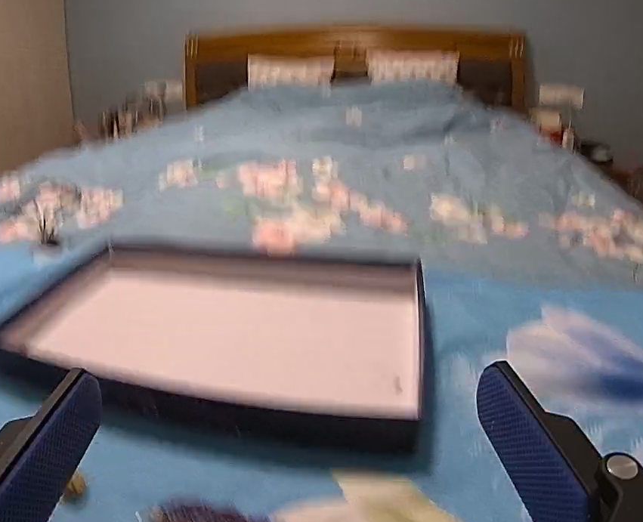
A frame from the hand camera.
the depth at pixel (262, 4)? Use m. Number only.
Answer: 2.193
Find the distance between pixel (134, 520) and pixel (262, 4). Use m. Number only.
Answer: 2.511
Quick one: depth of pixel (409, 211)? Use m. Number only.
Answer: 0.870
Range to pixel (134, 520)? Use m. Number only.
Answer: 0.186
What's the distance between pixel (409, 211) and pixel (269, 94)? Use m. Number only.
Answer: 1.380
Using depth, how far is pixel (498, 251) from pixel (638, 177)? Use m. Number only.
Answer: 2.096
